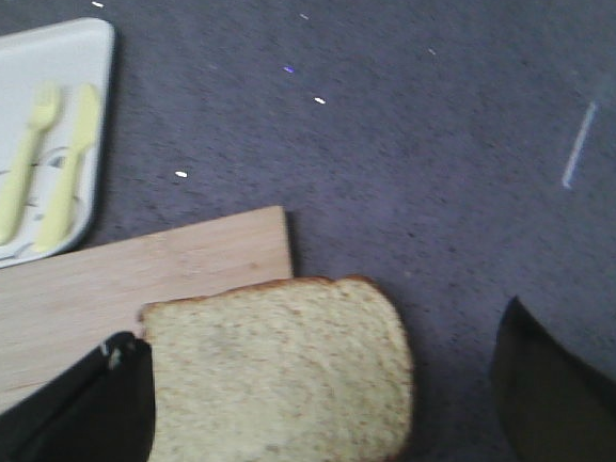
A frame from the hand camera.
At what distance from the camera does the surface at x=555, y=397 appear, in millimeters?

89 millimeters.

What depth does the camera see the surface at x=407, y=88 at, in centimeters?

41.0 centimeters.

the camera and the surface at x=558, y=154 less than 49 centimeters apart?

Yep.

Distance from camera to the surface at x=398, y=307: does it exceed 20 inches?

Nope.

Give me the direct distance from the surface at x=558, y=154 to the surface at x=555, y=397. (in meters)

0.308 meters.

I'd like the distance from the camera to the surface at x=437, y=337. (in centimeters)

30.6 centimeters.

